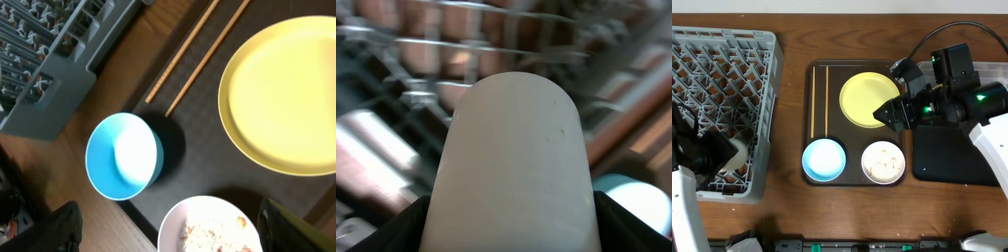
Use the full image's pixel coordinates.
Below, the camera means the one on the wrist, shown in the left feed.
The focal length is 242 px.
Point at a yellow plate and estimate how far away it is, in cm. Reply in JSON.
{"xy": [316, 89], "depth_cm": 28.1}
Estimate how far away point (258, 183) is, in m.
0.294
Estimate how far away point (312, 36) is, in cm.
28.7
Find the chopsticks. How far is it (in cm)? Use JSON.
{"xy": [184, 49], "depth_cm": 36.5}
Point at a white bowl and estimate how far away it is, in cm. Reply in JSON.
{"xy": [216, 238], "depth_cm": 29.7}
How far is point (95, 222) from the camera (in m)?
0.391
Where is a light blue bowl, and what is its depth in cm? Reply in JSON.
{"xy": [124, 155], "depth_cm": 38.0}
